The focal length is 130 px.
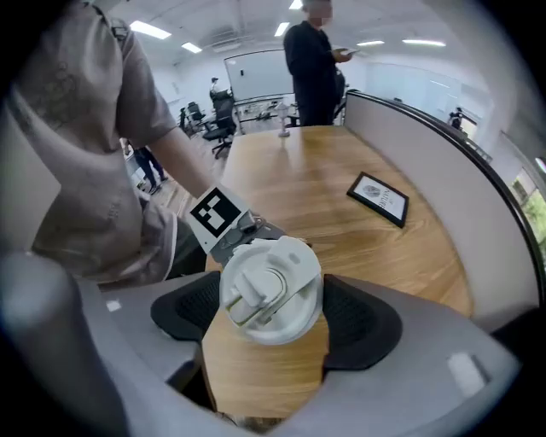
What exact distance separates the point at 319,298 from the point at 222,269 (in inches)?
10.40

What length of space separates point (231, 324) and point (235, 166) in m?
0.566

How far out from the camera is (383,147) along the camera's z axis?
500 mm

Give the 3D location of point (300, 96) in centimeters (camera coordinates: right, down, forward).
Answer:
(23.0, -92.4, 79.8)

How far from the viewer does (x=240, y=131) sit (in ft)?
8.889

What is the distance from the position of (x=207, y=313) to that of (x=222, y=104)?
3.041m

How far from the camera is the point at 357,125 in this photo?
2.103 feet

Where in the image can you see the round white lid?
(271, 290)

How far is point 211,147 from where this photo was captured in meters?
2.739

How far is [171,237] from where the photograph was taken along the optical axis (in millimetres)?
339

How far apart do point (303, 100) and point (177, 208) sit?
2031 millimetres

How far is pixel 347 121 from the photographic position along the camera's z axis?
72.4 cm

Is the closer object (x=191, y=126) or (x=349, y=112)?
(x=349, y=112)

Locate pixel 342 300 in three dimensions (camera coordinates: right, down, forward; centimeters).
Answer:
(4.1, 5.0, 6.0)

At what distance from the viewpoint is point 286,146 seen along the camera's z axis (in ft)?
2.018

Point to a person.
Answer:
[314, 68]

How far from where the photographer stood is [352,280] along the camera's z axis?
2.63 inches

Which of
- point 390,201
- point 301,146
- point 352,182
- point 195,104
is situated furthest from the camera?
point 195,104

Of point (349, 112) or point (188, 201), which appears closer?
point (349, 112)
